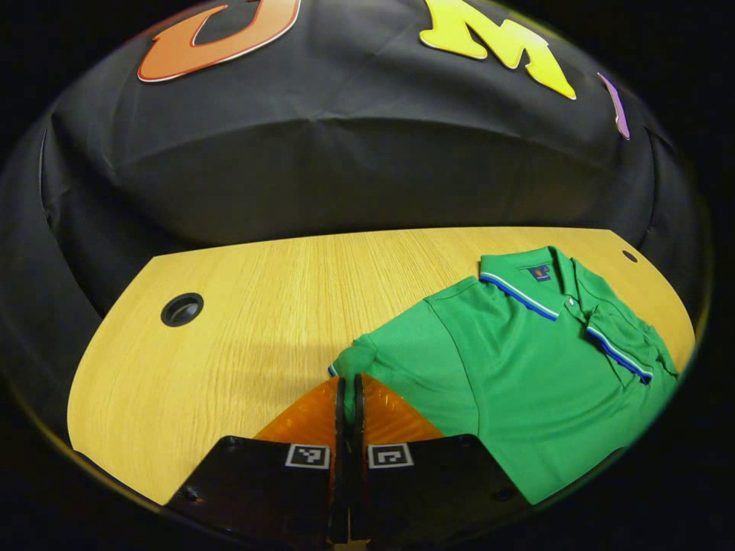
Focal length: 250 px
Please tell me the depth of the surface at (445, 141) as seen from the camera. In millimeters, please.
263
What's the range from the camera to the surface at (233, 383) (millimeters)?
136
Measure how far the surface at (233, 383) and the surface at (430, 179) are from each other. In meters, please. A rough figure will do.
0.33
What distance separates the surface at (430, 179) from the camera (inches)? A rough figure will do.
12
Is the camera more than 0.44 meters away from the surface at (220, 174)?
No
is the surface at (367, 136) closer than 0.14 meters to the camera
No
